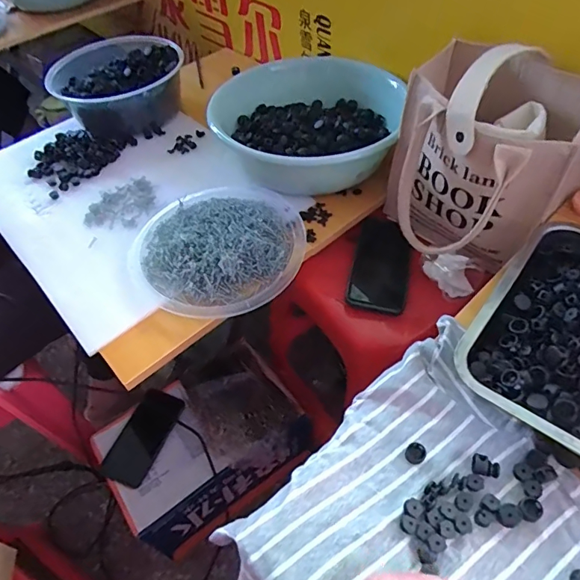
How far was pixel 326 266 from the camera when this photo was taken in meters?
0.650

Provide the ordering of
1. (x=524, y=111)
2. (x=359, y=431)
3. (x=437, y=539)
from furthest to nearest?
(x=524, y=111)
(x=359, y=431)
(x=437, y=539)

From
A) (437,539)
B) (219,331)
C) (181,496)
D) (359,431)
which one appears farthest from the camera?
(219,331)

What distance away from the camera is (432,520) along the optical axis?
0.368m

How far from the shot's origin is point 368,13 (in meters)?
0.785

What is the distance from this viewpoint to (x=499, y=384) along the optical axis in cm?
40.8

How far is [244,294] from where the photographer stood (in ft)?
1.915

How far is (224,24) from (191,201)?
0.552 m

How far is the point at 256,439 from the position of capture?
0.770 metres

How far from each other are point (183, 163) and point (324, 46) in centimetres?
32.7

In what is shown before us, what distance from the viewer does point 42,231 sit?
27.12 inches

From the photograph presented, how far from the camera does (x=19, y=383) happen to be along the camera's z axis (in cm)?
72.4

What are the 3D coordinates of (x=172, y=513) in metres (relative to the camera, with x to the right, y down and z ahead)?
(-0.186, 0.354, 0.729)

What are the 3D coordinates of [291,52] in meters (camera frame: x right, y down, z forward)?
(0.004, -0.450, 0.873)

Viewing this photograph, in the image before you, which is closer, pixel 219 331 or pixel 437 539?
pixel 437 539

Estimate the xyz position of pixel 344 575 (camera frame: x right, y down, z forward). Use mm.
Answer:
(43, 222, 357)

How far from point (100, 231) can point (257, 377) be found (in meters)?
0.348

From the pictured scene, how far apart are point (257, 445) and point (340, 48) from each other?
2.280ft

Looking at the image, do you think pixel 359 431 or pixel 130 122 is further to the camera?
pixel 130 122

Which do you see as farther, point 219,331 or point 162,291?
point 219,331

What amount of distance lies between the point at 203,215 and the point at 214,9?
615 millimetres

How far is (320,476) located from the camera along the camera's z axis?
402mm

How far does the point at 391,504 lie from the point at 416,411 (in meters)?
0.087
